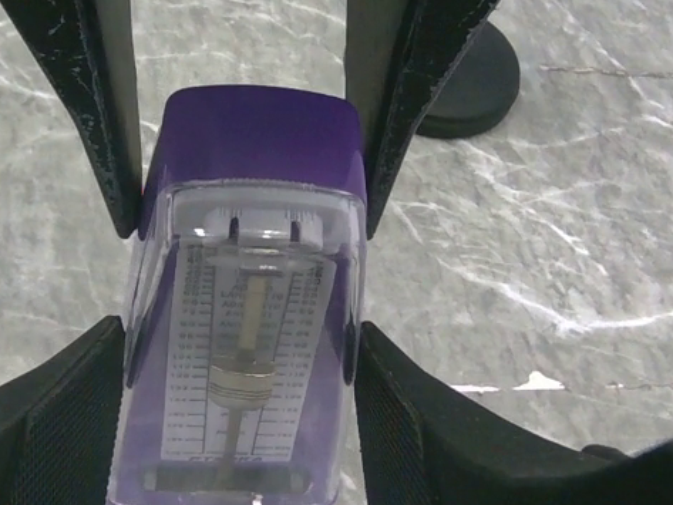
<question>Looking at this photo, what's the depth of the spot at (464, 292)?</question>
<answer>342 millimetres</answer>
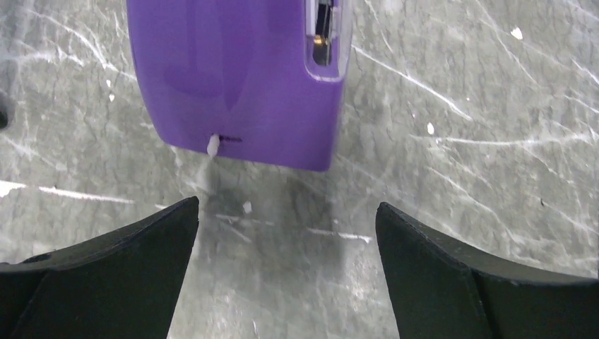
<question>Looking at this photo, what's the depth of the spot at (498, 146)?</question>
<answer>223 millimetres</answer>
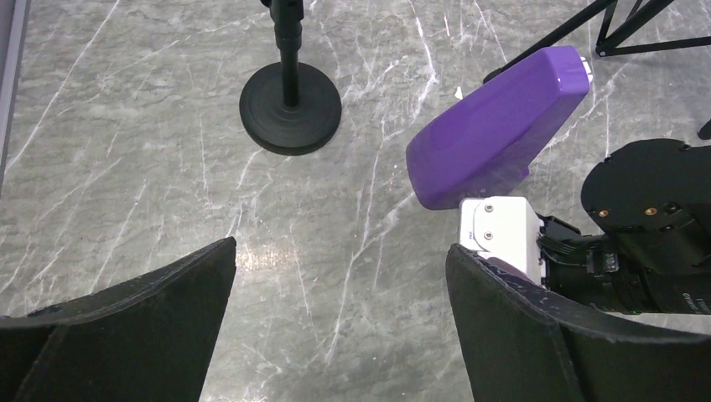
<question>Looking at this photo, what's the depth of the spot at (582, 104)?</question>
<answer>490 millimetres</answer>
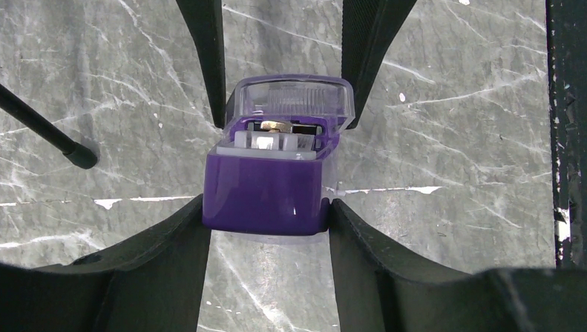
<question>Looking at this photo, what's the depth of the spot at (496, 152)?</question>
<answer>297 millimetres</answer>
